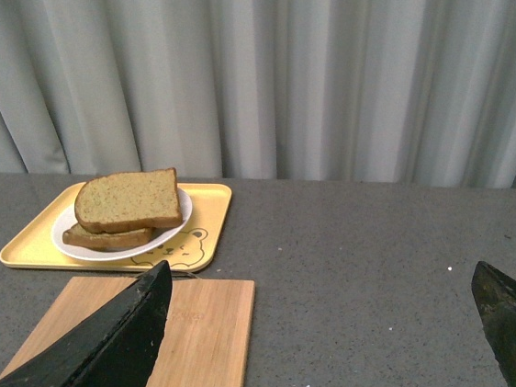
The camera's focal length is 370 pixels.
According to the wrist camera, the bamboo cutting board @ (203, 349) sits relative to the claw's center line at 0.26m down.
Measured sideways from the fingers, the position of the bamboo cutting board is 0.09m left.
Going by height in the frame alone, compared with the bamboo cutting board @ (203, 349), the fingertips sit higher.
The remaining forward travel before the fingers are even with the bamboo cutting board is 0.16m.
